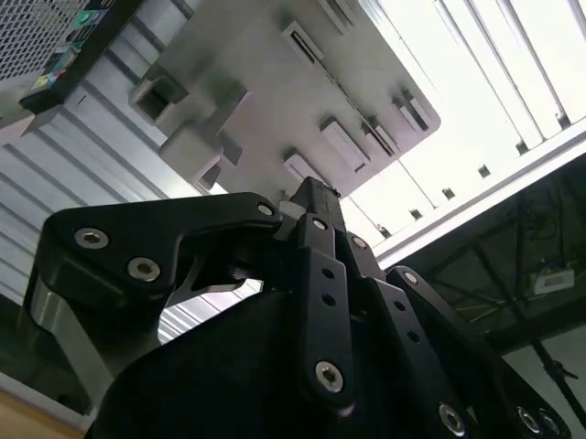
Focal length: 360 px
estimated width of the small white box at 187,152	2.9 cm
